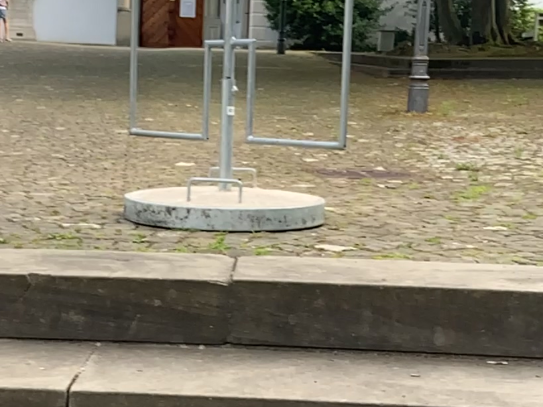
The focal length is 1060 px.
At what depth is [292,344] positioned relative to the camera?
2.14 metres

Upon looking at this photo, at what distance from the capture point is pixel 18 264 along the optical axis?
2.36 m

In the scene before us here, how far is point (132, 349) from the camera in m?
2.10

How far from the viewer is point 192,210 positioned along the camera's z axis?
2.96 meters

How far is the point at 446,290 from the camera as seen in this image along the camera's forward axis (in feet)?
7.77

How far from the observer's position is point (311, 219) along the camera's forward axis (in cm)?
292

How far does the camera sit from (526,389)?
2.00 meters

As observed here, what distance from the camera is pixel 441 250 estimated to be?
270cm
